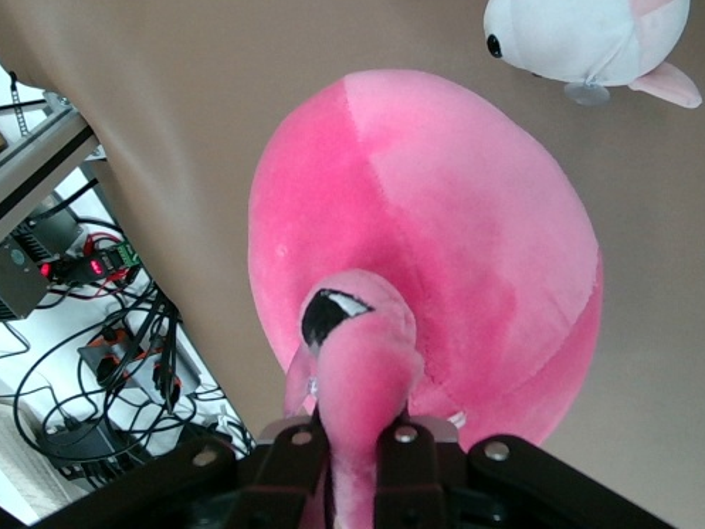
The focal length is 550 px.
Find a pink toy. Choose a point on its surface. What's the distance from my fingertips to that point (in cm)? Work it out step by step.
Where the fingertips would meet: at (367, 390), depth ~ 16.4 cm
Pink toy: at (426, 263), depth ~ 16.0 cm
Ahead = object depth - fingertip depth = 16.0 - 16.4 = -0.4 cm
Right of the fingertips ~ 1.7 cm
Down from the fingertips ~ -3.9 cm
Straight-line distance = sqrt(ahead**2 + right**2 + down**2) = sqrt((-0.4)**2 + 1.7**2 + (-3.9)**2) = 4.3 cm
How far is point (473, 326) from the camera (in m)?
0.169
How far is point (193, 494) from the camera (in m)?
0.101
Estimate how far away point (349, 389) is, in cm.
12.3
